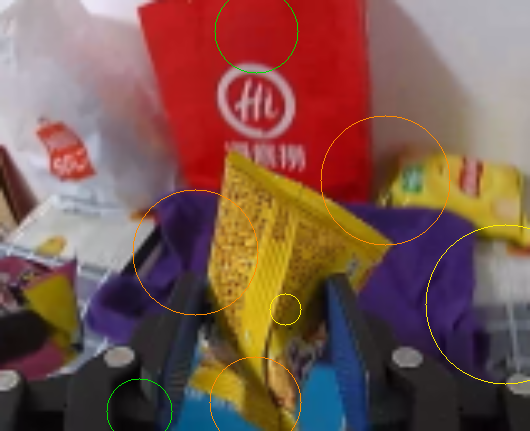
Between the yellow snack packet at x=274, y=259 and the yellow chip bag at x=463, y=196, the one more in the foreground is the yellow snack packet.
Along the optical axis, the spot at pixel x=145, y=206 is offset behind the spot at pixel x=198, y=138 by 0.075 meters.
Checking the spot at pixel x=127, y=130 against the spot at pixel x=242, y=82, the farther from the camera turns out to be the spot at pixel x=127, y=130.
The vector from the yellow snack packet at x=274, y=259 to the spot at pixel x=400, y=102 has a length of 0.408 meters.
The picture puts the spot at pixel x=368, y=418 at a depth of 0.066 meters.
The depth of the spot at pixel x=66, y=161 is 0.477 meters.
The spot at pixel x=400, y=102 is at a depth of 0.450 meters.
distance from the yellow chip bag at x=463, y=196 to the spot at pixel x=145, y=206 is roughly 0.410 meters
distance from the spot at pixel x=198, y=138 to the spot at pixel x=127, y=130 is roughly 0.095 meters
